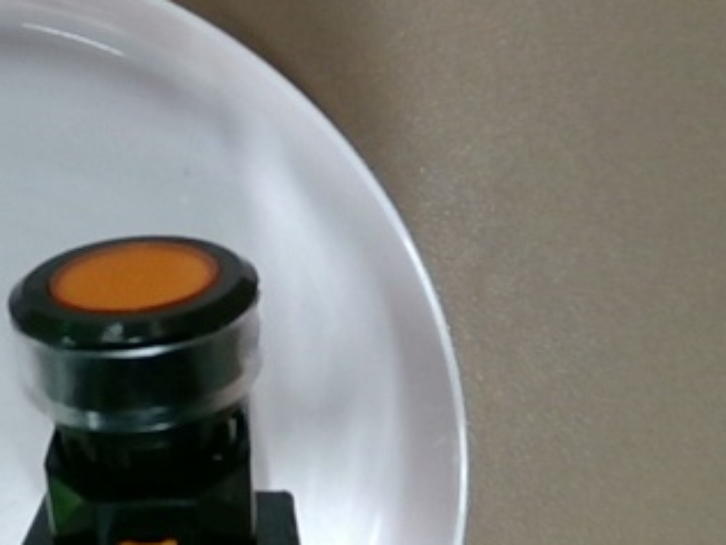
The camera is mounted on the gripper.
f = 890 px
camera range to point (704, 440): 0.187 m.
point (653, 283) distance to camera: 0.180 m.
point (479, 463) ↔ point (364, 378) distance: 0.031 m.
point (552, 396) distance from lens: 0.182 m.
